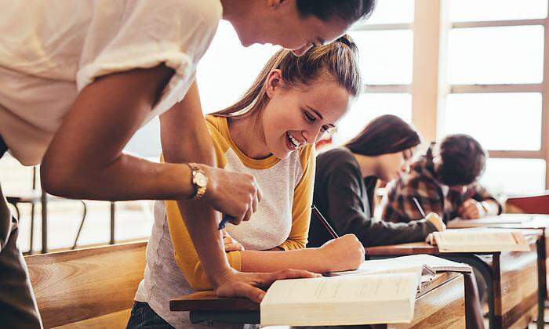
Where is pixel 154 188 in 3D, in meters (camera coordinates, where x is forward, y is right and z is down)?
(0.81, -0.15, 0.03)

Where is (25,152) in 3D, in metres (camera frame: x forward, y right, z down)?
(0.90, -0.34, -0.02)

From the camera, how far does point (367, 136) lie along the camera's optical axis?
264cm

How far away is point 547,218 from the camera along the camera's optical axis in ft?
10.6

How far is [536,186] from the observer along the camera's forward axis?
218 inches

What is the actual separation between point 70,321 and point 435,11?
475 centimetres

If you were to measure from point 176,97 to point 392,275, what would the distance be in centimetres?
50

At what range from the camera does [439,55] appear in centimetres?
561

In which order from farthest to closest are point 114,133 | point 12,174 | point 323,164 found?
point 12,174, point 323,164, point 114,133

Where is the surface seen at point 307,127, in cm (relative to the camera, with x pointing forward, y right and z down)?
(149, 7, -8)

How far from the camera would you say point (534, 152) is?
5.54 m

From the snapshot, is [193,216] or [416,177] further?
[416,177]

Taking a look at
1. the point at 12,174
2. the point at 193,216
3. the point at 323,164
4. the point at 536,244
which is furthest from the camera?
the point at 12,174

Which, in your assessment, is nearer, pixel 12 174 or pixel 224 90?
pixel 224 90

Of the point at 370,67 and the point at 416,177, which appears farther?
the point at 370,67

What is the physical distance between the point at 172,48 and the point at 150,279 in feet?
2.40

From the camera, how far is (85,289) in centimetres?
158

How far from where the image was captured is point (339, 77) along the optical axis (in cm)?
151

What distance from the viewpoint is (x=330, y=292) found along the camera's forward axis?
100cm

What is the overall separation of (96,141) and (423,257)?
0.98 metres

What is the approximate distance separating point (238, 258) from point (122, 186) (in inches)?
22.7

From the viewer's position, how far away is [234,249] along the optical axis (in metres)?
1.35

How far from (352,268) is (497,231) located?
960 mm
